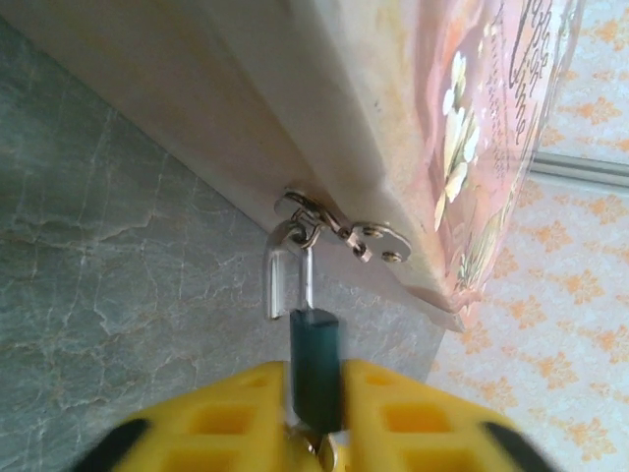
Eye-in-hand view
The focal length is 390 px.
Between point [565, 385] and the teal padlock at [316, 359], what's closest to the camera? teal padlock at [316, 359]
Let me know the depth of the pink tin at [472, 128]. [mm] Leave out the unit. 93
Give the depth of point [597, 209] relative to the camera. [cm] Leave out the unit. 64.8
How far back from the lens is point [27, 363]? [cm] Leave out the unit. 10.6
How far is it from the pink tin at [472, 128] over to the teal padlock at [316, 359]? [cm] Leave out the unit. 6.5
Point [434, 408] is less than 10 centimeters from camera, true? yes
